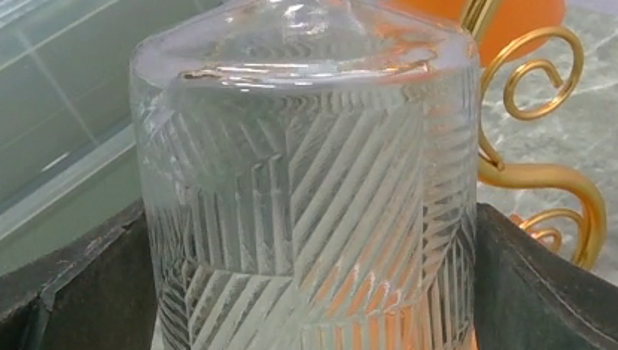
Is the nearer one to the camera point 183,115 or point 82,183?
point 183,115

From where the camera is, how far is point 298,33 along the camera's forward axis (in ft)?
0.337

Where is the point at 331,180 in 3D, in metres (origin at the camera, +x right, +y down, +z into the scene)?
(0.004, 0.001, 0.103)

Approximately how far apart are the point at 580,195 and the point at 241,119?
190 mm

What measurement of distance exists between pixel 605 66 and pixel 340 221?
0.495 metres

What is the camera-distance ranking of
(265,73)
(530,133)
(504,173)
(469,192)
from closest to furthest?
(265,73)
(469,192)
(504,173)
(530,133)

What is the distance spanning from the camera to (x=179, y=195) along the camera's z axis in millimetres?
110

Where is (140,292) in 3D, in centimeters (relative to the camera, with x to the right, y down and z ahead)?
(-3.2, 2.2, 12.8)

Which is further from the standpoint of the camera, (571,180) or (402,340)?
(571,180)

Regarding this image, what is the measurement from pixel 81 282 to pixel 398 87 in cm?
5.7

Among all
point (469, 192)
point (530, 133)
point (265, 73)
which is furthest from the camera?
point (530, 133)

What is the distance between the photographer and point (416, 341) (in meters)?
0.117

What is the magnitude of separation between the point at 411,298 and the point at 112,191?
0.379m

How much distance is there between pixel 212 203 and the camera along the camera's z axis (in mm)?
107

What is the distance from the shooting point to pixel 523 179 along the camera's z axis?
229mm

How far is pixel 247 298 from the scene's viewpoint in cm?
11.1

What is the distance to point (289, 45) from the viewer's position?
0.333ft

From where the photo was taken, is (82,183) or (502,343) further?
(82,183)

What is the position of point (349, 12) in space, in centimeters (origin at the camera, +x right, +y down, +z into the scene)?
(0.7, -2.7, 10.5)

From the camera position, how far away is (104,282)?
110mm

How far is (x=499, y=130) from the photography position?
508 mm

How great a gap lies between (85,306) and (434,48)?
0.224 feet
